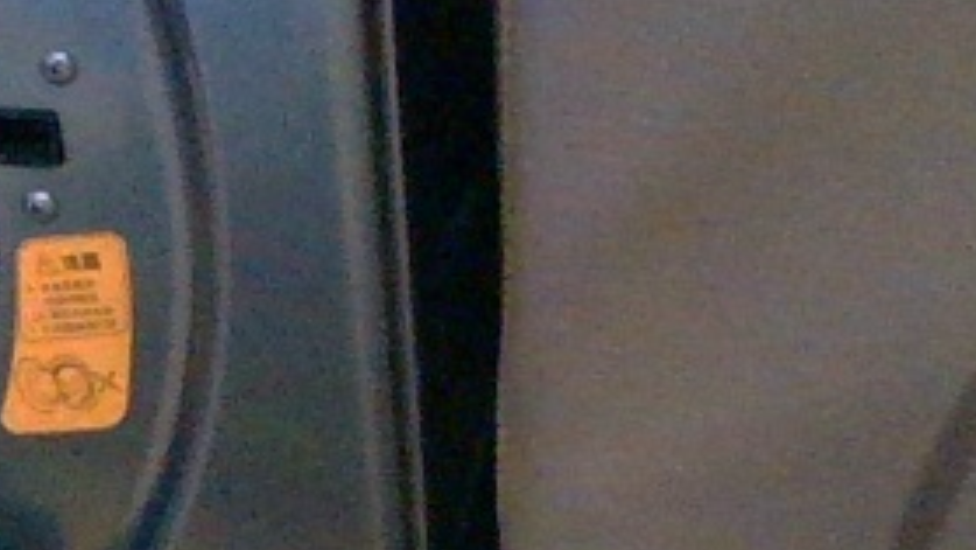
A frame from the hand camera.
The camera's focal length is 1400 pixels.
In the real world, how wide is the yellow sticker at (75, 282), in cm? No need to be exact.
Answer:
Approximately 3 centimetres
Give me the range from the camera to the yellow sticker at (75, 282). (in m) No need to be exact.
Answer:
Approximately 0.37 metres
